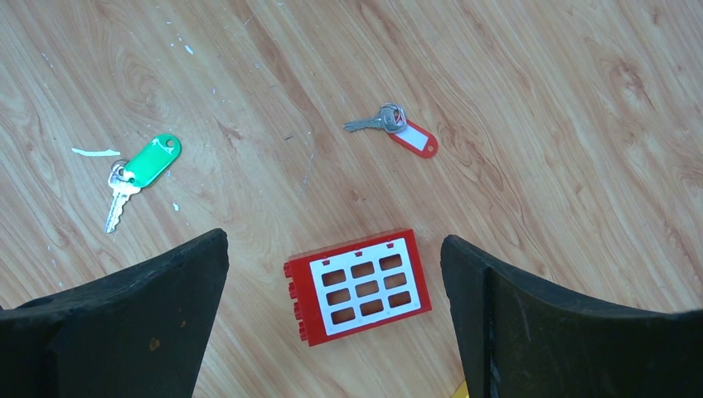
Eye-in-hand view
Of the red tag and the red block, the one the claw is nearest to is the red block.
The TCP must translate sideways to align with the silver key at (389,120), by 1.6 inches to the right.
In the left-right direction, the green-headed key at (152,161) is displaced from the claw by 5.7 inches to the left.
